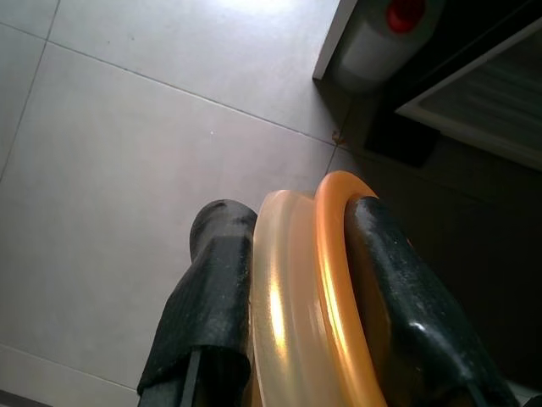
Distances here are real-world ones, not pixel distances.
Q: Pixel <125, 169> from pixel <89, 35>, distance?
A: roughly 10.2 inches
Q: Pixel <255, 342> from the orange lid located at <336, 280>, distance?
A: roughly 0.8 inches
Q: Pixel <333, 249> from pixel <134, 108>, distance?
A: roughly 26.2 inches
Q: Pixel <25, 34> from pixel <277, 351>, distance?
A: roughly 32.1 inches
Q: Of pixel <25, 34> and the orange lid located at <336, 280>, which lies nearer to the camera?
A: the orange lid located at <336, 280>
